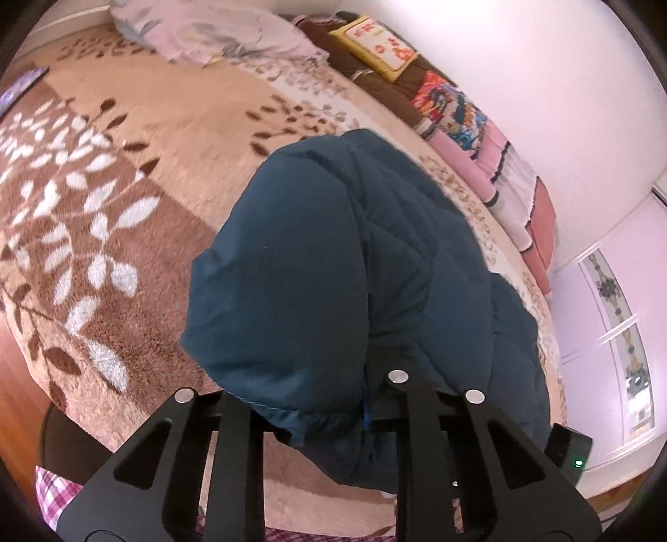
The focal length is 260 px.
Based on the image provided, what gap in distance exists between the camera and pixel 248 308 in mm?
72

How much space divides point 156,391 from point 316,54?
3.254 ft

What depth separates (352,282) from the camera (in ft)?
0.29

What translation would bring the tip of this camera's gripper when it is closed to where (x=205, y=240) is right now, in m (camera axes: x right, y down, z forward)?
(-0.089, -0.053, 0.038)

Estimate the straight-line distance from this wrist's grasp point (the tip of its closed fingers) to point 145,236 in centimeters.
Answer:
13.9

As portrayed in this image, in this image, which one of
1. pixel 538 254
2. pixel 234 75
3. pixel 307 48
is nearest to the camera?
pixel 234 75

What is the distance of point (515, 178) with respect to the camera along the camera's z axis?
105.6cm

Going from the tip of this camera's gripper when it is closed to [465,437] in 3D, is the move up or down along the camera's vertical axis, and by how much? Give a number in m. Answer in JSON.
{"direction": "down", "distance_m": 0.018}

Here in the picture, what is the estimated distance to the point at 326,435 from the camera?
0.243ft

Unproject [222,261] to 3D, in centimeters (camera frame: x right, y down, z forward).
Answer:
(-3.3, -0.2, 7.4)

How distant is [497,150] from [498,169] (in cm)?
13.8

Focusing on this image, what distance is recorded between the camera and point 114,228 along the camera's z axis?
13.0 cm

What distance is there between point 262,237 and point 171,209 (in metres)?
0.13

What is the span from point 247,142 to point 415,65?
1.22 m

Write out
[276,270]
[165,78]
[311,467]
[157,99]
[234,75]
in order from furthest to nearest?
[234,75] > [165,78] > [157,99] > [311,467] > [276,270]

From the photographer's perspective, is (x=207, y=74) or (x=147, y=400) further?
(x=207, y=74)

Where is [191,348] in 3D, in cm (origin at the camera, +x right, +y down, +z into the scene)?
(-4.5, 2.7, 7.2)

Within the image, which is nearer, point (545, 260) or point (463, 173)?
point (463, 173)

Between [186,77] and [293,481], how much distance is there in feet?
1.56

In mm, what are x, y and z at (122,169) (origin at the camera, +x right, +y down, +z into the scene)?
(-172, -81, 148)

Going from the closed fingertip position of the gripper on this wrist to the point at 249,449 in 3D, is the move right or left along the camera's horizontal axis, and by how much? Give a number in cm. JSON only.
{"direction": "left", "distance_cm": 2.1}

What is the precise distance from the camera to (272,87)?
1.206 feet

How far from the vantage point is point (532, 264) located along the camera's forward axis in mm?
1017

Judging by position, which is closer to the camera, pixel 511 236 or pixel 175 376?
pixel 175 376

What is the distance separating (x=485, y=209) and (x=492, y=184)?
17.5cm

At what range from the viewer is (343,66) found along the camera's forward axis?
75.1 centimetres

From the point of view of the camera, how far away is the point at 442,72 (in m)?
1.05
